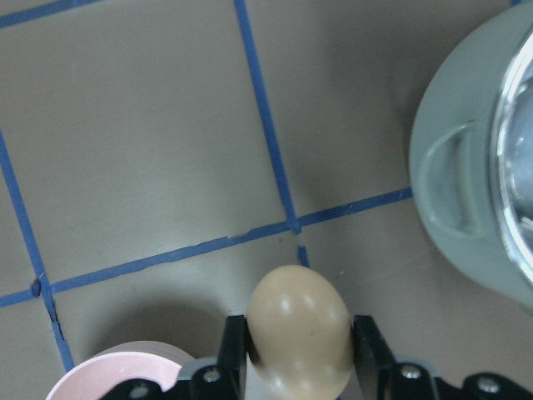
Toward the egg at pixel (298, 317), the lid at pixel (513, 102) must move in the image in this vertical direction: down.
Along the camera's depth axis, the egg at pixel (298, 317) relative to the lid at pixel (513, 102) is closer.
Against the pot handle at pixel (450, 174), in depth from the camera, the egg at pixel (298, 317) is closer.
